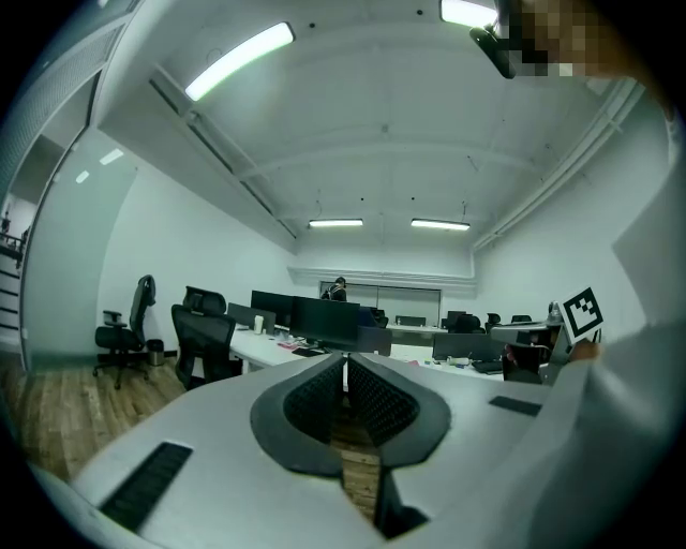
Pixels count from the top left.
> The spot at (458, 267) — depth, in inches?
153.5
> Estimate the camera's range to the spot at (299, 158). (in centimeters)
220.9
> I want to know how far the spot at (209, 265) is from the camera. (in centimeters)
219.0
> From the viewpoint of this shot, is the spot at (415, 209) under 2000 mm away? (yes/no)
no
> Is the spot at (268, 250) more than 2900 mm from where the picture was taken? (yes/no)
yes
